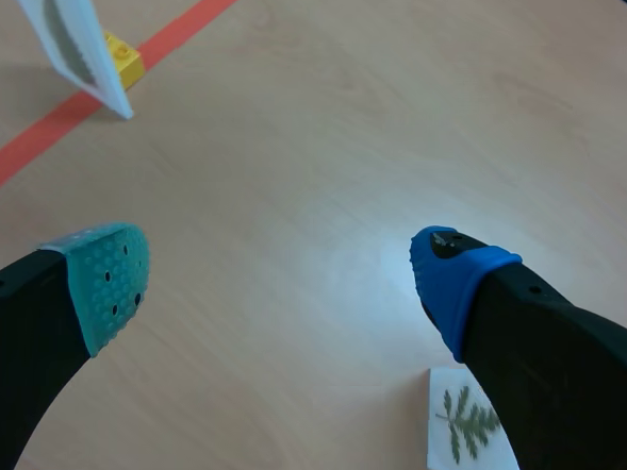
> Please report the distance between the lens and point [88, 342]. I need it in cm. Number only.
10.5
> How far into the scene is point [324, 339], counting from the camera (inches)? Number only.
10.3
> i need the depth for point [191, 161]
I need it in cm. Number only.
28.5
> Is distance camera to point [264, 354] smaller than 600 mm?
Yep
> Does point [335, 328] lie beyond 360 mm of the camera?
Nope
